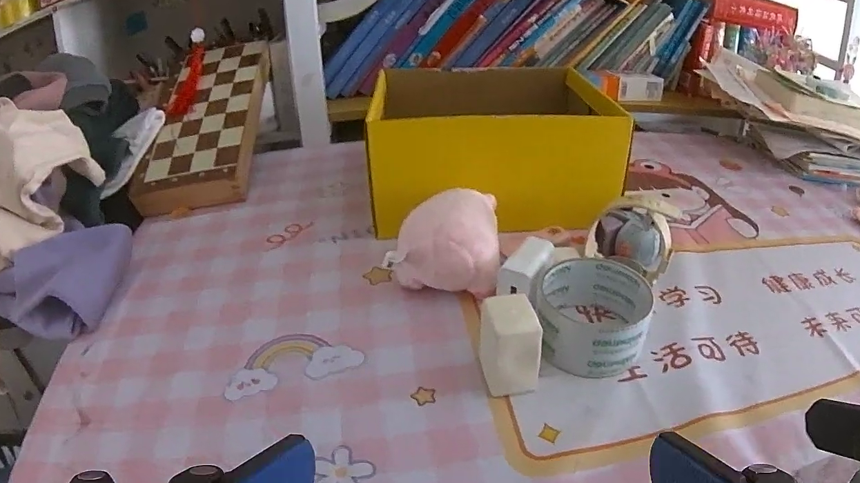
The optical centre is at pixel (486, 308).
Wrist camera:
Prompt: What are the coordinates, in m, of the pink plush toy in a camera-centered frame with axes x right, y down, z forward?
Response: (-0.024, -0.051, 0.369)

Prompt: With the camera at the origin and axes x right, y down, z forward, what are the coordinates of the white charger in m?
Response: (0.031, -0.034, 0.376)

